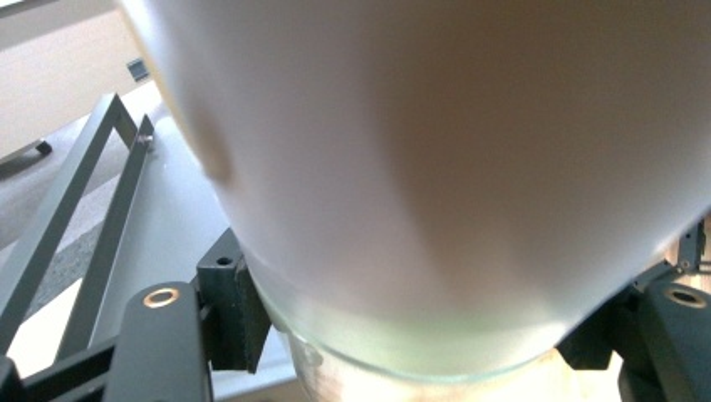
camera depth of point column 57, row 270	1169 mm.
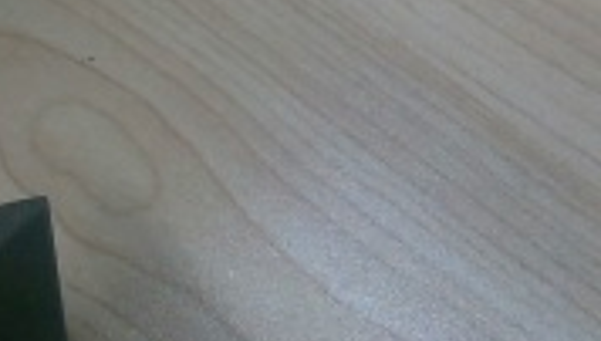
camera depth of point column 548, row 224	92 mm.
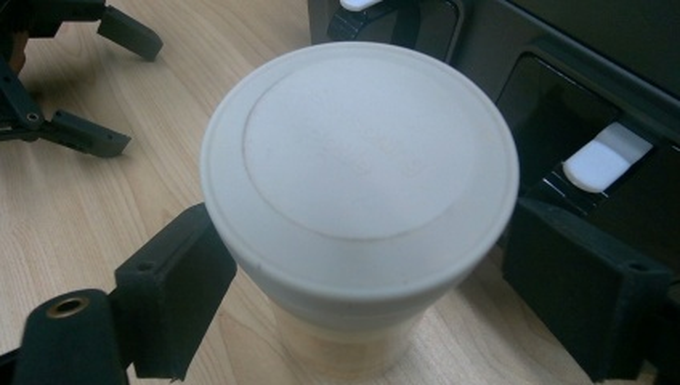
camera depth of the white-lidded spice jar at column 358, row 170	70 mm.
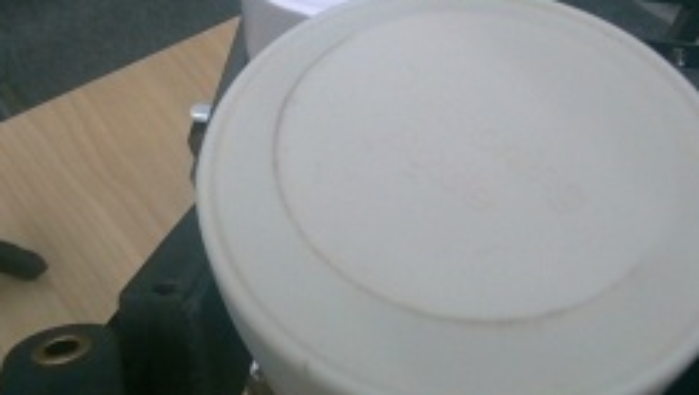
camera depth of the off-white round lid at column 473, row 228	57 mm.
